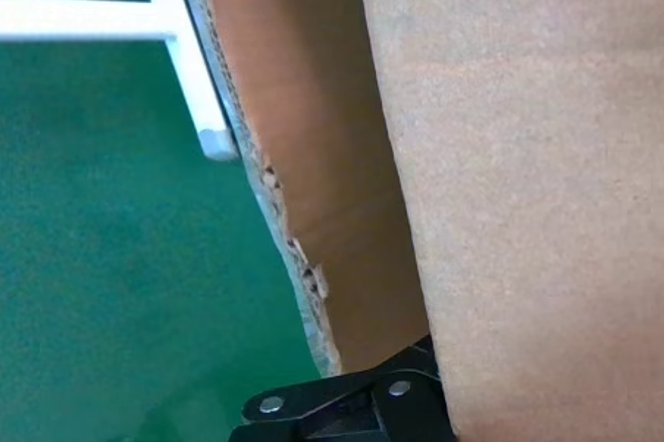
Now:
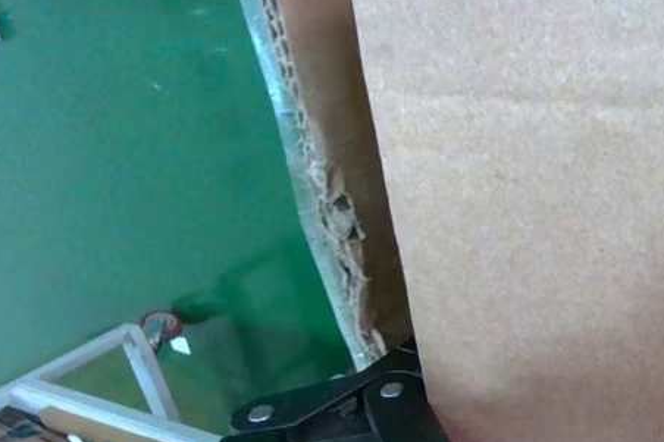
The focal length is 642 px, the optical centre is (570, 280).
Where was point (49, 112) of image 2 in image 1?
out of view
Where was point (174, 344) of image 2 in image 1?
out of view
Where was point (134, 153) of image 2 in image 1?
[47, 303]
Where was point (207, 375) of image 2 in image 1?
out of view
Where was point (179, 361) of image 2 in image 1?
out of view
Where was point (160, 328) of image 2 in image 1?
out of view
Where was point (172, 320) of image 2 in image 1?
out of view
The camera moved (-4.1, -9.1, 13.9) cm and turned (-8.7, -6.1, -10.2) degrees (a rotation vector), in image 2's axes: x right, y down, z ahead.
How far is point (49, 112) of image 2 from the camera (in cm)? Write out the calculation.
Same point in image 1: out of view, so can't triangulate
Estimated depth ≈ 148.7 cm
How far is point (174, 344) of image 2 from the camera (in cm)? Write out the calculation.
Same point in image 1: out of view, so can't triangulate
Estimated depth ≈ 179.2 cm
